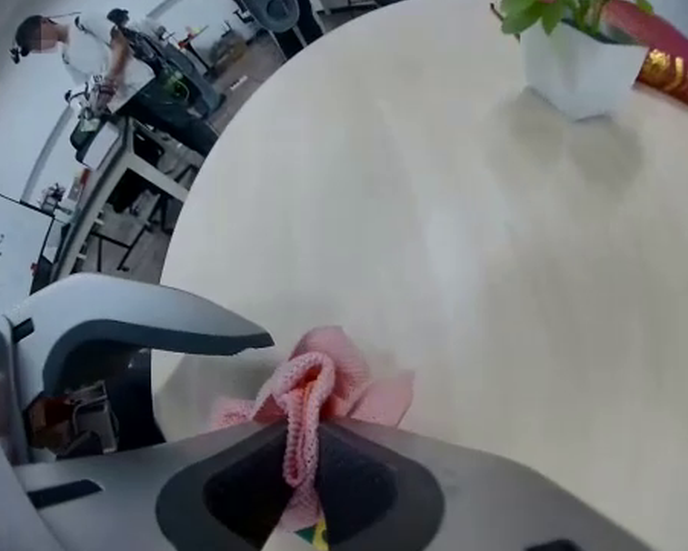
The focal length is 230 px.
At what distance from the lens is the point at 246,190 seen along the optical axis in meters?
0.208

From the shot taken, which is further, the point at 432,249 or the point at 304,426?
the point at 432,249

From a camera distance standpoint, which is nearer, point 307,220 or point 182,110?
point 307,220

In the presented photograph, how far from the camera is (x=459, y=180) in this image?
140 millimetres

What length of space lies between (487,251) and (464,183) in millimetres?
47

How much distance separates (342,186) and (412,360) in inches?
4.96

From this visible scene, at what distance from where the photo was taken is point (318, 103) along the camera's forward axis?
8.60 inches

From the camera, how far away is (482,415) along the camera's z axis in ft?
0.311

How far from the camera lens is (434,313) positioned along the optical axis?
11.9cm

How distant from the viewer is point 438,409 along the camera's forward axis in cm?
10.2

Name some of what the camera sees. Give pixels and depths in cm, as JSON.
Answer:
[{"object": "single pink cloth", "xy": [322, 379], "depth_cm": 9.9}]

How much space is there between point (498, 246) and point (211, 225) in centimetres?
24.0

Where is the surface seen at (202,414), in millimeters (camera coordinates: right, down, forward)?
(-111, 111, 143)

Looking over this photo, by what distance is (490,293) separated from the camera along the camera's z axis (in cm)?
11.3

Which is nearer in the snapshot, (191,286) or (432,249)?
(432,249)

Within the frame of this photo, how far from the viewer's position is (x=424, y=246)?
0.133 m

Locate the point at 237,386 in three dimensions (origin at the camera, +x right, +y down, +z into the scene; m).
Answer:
(-0.074, 0.079, 0.140)

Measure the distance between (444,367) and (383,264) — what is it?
65 millimetres
